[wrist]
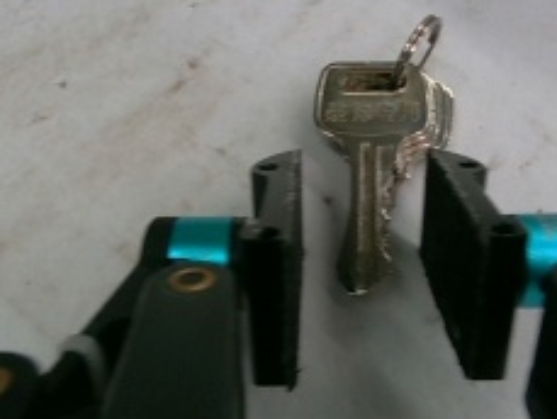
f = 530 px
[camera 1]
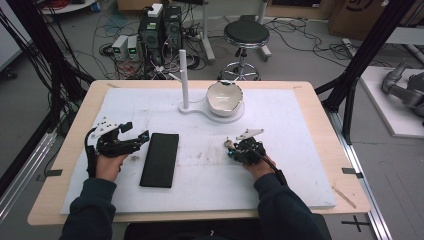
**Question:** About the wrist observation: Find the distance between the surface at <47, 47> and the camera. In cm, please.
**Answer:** 13.3

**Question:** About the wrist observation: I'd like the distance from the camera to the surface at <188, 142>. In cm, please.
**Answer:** 12.0

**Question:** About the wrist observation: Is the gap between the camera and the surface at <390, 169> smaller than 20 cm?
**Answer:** yes

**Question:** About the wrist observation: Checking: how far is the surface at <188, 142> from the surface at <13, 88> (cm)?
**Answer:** 4.4

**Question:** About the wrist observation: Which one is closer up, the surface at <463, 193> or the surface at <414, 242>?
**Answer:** surface at <463, 193>

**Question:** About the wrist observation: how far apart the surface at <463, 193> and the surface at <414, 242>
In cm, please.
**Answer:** 2.6

